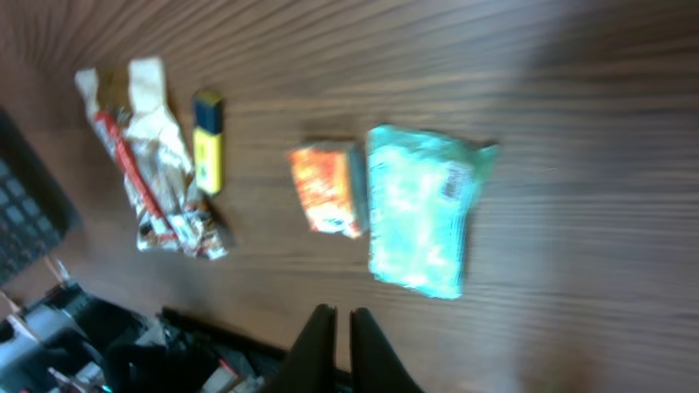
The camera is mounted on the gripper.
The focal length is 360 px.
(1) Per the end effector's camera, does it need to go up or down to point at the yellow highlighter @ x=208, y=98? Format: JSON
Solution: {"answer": "up"}
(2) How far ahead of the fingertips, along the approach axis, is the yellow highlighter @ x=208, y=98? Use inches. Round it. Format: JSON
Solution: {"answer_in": 9}
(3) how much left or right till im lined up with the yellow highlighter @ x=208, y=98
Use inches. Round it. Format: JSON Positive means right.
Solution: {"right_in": -5}
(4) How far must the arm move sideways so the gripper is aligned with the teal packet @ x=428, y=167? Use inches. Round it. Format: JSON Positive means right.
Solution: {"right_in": 2}
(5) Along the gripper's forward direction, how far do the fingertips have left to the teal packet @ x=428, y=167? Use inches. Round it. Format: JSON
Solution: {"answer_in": 6}
